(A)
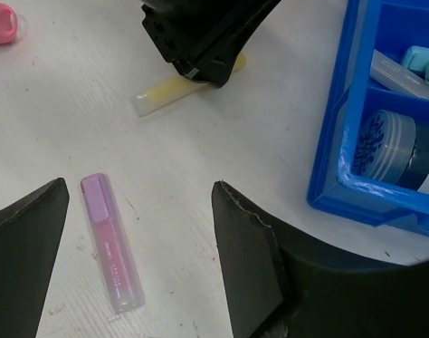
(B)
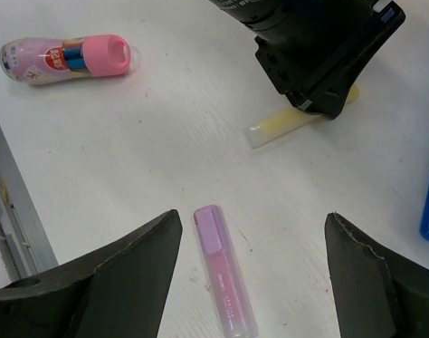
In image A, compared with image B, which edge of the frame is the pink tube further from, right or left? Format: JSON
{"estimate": "right"}
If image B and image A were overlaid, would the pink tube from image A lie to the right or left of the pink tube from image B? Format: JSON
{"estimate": "left"}
